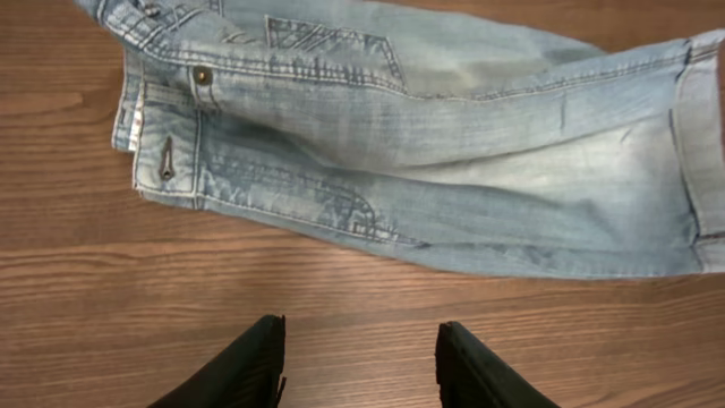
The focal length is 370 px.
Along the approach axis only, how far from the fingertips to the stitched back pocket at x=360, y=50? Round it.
0.28 meters

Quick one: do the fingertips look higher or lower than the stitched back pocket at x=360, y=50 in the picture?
lower

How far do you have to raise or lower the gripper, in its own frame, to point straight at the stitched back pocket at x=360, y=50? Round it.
up 0.05 meters

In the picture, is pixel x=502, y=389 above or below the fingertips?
below

